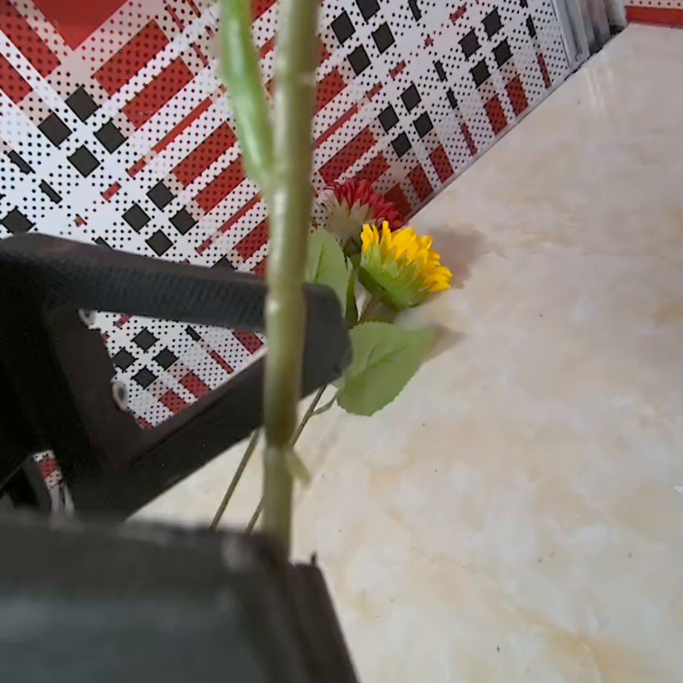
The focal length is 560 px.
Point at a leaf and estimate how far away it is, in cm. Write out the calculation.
Position in the image: (390, 350)
Edge pixels: (378, 409), (394, 325)
Size in the image = √((394 - 378)² + (409 - 325)²) = 86 px
True size ≈ 6.6 cm
Distance = focal length · true size / size in the image = 560 · 6.6 / 86 = 43.0 cm
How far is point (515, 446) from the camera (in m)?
0.370
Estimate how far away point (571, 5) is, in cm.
57.8
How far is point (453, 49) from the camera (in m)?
0.576
